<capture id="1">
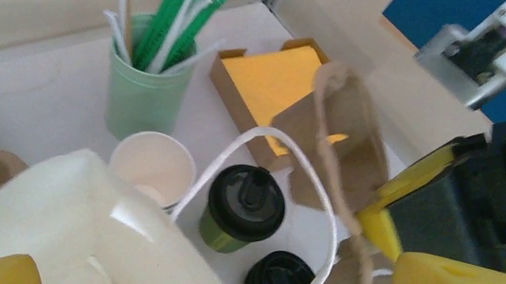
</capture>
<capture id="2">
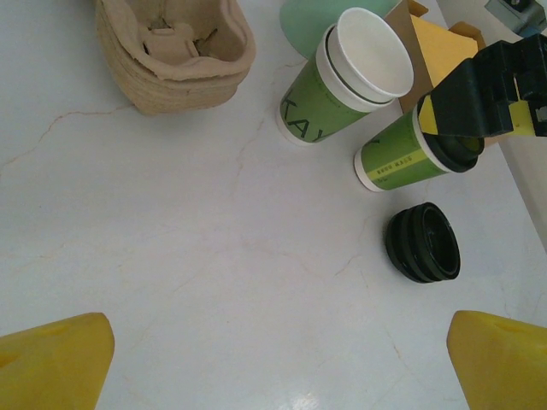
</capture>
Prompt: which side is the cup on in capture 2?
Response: Right

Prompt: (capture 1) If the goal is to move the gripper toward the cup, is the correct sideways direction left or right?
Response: Left

